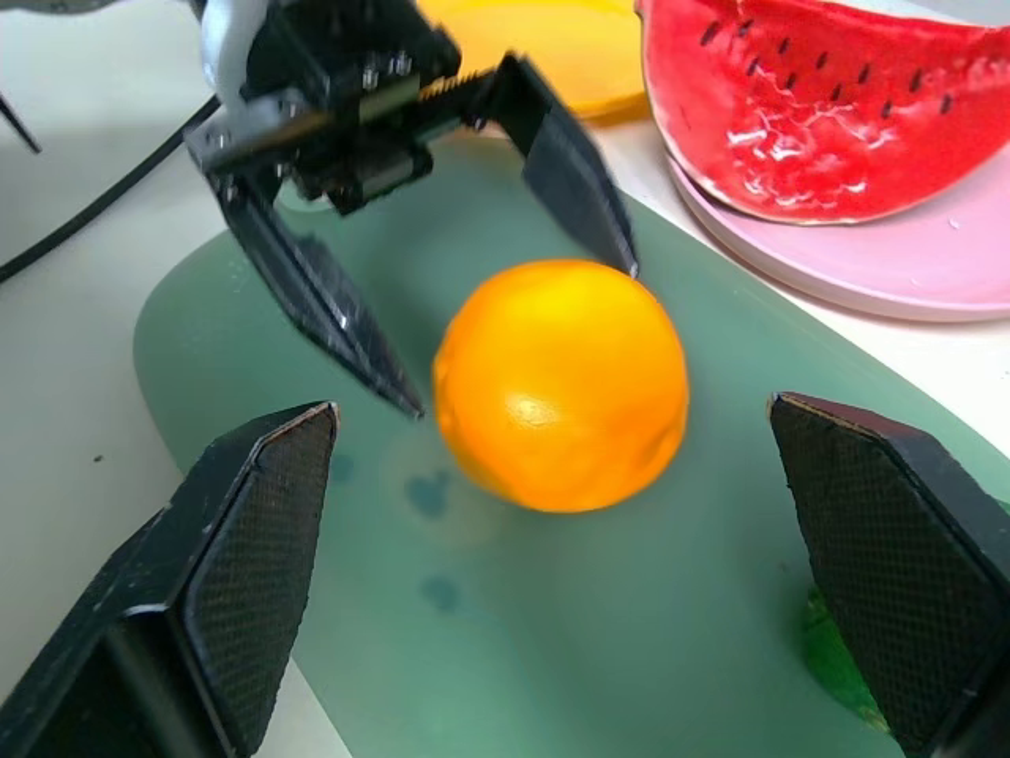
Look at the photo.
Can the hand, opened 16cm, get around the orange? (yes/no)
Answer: Yes.
